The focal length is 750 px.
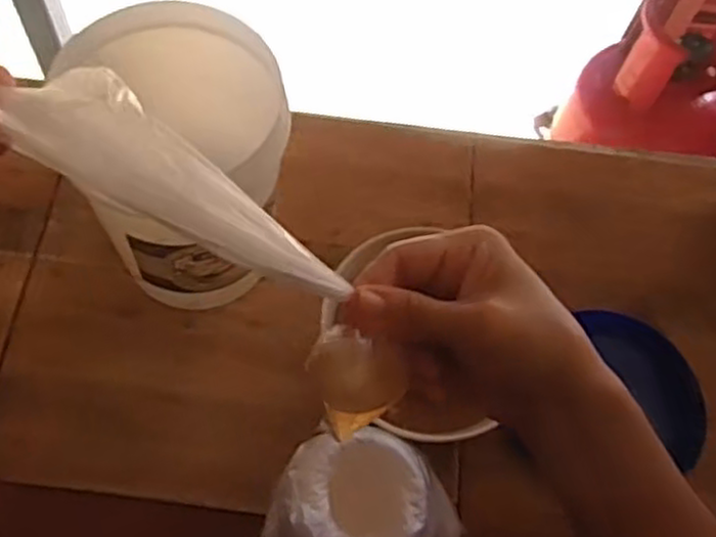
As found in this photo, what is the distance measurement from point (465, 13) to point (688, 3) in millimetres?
790

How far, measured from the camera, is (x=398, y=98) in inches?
83.29

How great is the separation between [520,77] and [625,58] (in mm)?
726

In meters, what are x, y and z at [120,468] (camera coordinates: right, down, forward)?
(-0.194, 0.163, 0.604)

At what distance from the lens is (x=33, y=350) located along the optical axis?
0.638m

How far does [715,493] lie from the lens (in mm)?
665

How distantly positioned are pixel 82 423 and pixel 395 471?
0.271 metres

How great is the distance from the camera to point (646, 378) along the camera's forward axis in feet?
2.157

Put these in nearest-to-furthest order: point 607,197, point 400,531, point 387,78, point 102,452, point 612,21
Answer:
point 400,531 → point 102,452 → point 607,197 → point 612,21 → point 387,78

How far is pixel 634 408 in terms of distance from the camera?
33.9 cm

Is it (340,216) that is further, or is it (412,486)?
(340,216)

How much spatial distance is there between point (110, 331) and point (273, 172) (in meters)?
0.229

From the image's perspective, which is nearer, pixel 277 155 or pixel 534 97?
pixel 277 155

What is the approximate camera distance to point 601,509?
0.351m

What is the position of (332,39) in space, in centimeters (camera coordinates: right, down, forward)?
(-7.4, -65.4, 214.8)

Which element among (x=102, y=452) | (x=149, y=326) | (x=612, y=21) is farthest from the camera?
(x=612, y=21)

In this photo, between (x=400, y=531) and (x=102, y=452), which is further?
(x=102, y=452)

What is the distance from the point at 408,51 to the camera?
2.129 metres

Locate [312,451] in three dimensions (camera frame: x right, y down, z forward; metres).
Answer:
(-0.032, 0.127, 0.519)

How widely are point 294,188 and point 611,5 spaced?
59.99 inches

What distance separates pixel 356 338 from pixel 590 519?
14.5cm

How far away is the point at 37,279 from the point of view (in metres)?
0.664

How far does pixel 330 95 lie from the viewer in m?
2.129
